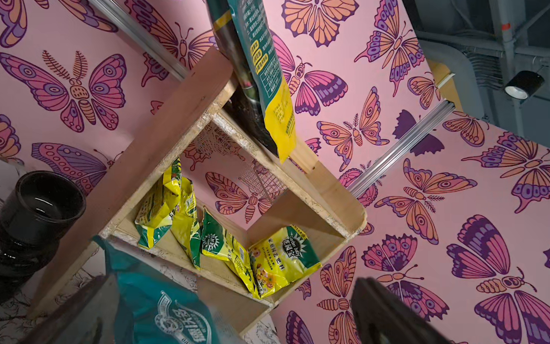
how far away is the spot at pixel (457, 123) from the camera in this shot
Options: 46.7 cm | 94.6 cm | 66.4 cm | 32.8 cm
94.6 cm
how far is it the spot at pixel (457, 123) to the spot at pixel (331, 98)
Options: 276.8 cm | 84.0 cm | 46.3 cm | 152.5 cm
46.3 cm
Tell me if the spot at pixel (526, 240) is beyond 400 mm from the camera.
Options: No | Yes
Yes
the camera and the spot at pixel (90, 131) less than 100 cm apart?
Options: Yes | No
Yes
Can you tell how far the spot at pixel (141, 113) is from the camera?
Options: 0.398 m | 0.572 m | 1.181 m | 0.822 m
0.572 m
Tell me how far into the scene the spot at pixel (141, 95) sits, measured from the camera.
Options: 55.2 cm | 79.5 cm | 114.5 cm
55.2 cm
